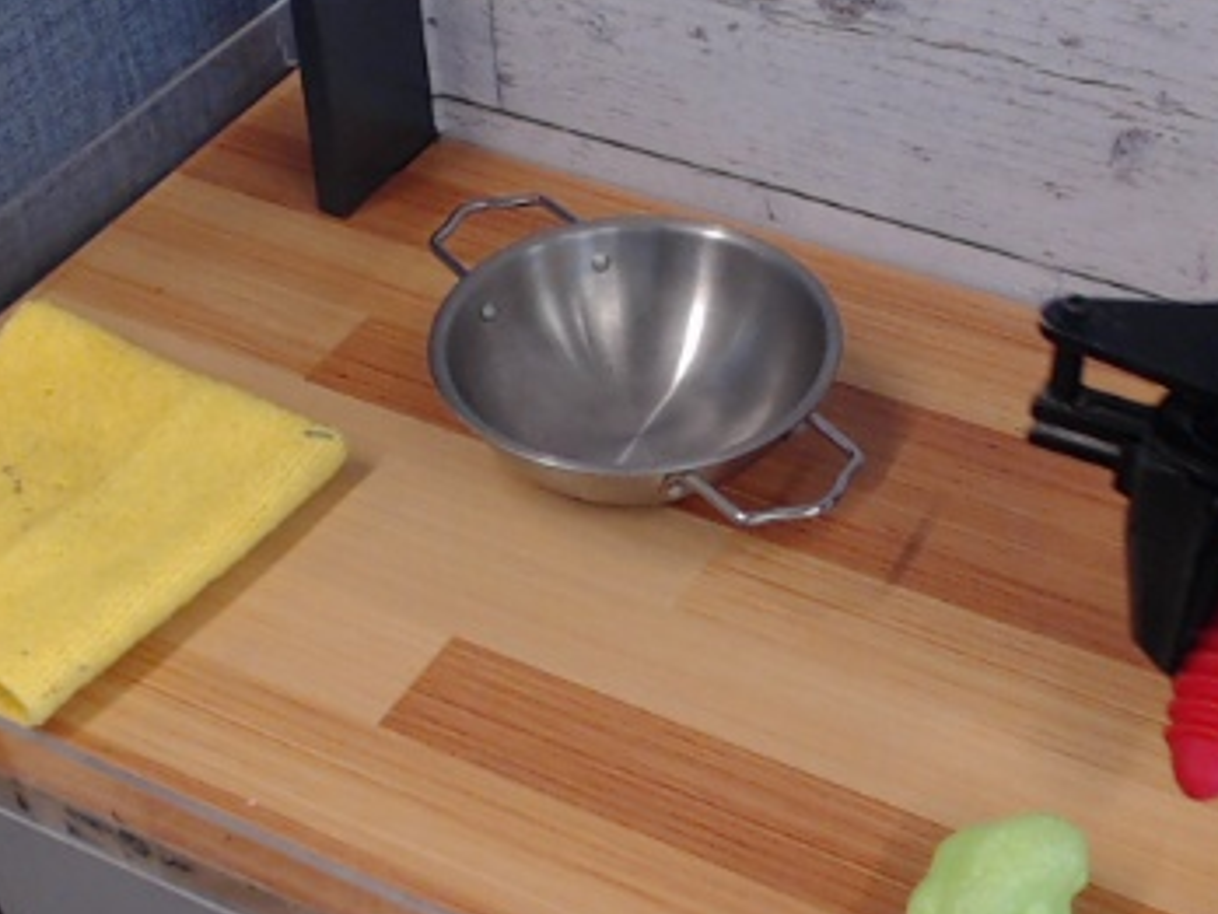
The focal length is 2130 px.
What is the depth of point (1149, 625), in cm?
40.8
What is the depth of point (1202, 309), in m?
0.39
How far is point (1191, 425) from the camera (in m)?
0.39
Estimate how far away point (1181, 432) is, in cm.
38.6
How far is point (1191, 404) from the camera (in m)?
0.39
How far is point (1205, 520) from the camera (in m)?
0.39
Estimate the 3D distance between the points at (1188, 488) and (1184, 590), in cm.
2.3
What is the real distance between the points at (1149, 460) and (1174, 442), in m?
0.006
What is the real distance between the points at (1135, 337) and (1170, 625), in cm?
5.7
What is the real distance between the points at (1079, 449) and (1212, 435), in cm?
2.5
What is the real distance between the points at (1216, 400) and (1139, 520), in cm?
2.9
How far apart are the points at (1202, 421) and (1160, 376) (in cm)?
1.3
